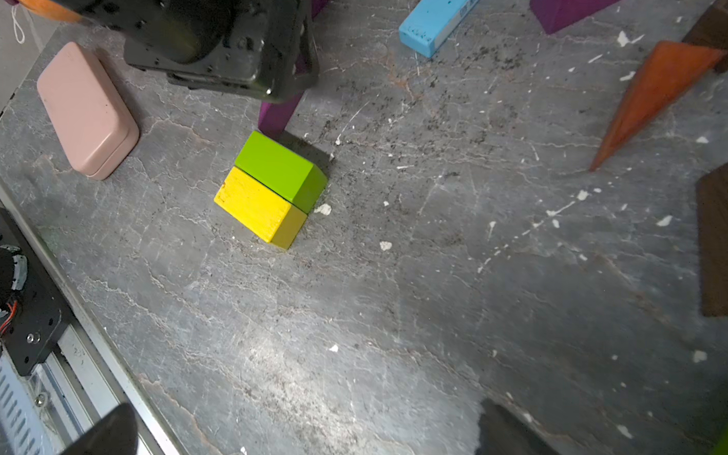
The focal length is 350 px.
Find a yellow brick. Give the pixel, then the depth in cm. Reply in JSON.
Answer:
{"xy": [259, 206], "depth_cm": 23.2}

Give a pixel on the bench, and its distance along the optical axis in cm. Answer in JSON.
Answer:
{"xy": [320, 340], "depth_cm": 23.2}

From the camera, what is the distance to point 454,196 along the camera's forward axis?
233 mm

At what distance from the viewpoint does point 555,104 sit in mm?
232

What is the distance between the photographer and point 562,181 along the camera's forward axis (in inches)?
8.70

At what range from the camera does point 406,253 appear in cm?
23.2

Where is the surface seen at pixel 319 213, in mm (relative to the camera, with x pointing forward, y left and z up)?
(253, 35, 10)

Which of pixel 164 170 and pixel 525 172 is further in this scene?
pixel 164 170

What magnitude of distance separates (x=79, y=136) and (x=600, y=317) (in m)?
0.431

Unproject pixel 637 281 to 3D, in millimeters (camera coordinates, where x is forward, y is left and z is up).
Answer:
(202, -139, -26)

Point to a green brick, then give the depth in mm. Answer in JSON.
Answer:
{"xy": [278, 169], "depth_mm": 235}

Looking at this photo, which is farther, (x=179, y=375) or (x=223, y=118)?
(x=223, y=118)

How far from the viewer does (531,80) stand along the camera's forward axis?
9.40 inches

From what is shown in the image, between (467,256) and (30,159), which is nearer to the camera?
(467,256)

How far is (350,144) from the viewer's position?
0.260 m

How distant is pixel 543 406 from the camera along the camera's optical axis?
19.8cm

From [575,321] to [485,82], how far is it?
0.148 meters

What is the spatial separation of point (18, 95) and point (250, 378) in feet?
1.614

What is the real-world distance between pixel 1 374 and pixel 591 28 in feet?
1.822

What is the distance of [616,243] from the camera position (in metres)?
0.208

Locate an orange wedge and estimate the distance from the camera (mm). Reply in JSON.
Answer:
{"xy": [655, 94], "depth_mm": 192}
